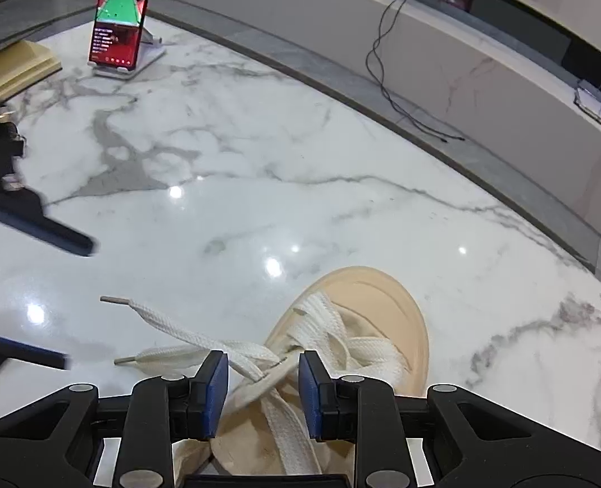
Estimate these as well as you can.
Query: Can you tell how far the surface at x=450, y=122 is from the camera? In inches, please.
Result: 53.2 inches or so.
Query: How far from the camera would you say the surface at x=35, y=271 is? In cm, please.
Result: Its depth is about 28.2 centimeters.
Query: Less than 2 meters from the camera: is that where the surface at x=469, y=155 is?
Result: Yes
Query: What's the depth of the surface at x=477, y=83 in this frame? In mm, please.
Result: Around 1213 millimeters.
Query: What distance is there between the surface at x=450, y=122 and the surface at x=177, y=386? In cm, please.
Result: It comes to 144.4 centimeters.
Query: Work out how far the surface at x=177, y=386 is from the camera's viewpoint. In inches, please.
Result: About 3.9 inches.
